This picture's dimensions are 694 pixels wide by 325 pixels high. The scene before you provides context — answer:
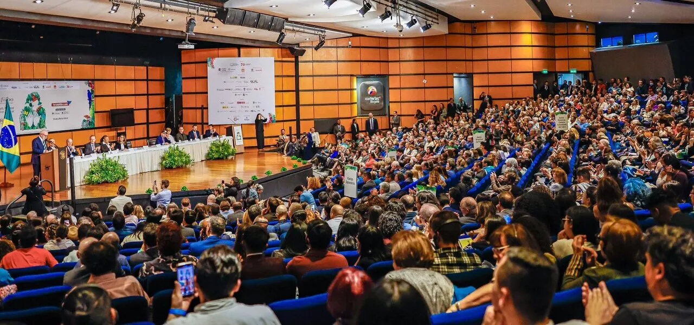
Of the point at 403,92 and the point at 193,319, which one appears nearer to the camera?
the point at 193,319

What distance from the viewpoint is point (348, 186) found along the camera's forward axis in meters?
9.23

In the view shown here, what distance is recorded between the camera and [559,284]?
3209mm

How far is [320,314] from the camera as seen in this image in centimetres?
287

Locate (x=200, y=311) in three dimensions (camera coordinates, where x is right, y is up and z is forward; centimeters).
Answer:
(-50, -50, 221)

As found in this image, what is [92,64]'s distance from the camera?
16.8 metres

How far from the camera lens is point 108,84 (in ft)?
57.1

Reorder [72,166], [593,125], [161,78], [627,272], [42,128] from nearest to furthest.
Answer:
[627,272] < [72,166] < [593,125] < [42,128] < [161,78]

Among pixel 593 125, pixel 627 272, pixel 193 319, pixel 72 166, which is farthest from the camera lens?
pixel 593 125

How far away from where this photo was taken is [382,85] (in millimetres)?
22109

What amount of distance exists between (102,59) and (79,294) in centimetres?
1612

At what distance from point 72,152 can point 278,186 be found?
4.29 m

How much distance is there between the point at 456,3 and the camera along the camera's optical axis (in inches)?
699

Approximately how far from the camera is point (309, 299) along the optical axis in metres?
2.86

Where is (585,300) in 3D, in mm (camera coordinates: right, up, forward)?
(837, -485, 2289)

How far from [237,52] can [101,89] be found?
4274 millimetres

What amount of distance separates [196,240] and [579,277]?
13.4 ft

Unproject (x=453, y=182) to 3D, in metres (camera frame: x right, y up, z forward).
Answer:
(1.59, -0.29, 9.70)

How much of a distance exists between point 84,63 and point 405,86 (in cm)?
1043

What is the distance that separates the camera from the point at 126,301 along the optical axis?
302cm

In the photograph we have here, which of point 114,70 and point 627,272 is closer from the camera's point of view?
point 627,272

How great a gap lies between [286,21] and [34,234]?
12.4 m

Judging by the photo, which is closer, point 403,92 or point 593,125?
point 593,125
